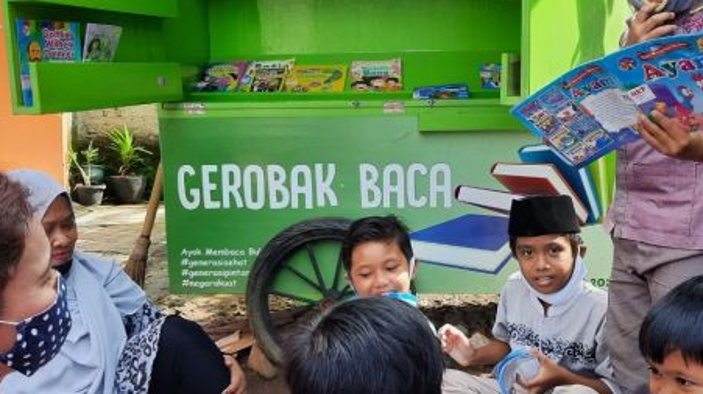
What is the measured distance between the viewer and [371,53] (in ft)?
12.7

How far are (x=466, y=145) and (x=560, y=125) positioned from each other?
1.48m

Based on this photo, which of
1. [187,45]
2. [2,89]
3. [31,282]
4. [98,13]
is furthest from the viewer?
[2,89]

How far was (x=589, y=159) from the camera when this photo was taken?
6.07 ft

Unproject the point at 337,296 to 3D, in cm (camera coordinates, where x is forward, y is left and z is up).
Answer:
(338, 6, -45)

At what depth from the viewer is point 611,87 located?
1.54 m

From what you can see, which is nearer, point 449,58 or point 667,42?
point 667,42

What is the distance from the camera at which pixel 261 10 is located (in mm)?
3898

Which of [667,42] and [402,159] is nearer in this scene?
[667,42]

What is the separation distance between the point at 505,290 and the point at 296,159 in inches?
49.9

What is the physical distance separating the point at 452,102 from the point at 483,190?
0.41 metres

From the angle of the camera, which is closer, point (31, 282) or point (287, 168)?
point (31, 282)

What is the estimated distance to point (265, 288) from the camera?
3.34 meters

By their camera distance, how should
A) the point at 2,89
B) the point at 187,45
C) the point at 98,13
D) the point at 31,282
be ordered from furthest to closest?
the point at 2,89, the point at 187,45, the point at 98,13, the point at 31,282

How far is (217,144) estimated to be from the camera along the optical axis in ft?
11.0

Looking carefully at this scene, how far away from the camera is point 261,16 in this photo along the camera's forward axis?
3.91 m

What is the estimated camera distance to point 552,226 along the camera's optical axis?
7.09 feet

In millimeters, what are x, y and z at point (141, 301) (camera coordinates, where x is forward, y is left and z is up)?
(2425, 680, -338)

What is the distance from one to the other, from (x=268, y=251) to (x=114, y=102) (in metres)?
0.94

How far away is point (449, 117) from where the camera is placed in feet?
10.5

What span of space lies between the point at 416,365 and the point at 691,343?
1.97ft

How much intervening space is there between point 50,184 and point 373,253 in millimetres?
942

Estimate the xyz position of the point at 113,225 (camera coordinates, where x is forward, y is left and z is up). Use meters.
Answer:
(7.09, 2.25, -0.26)
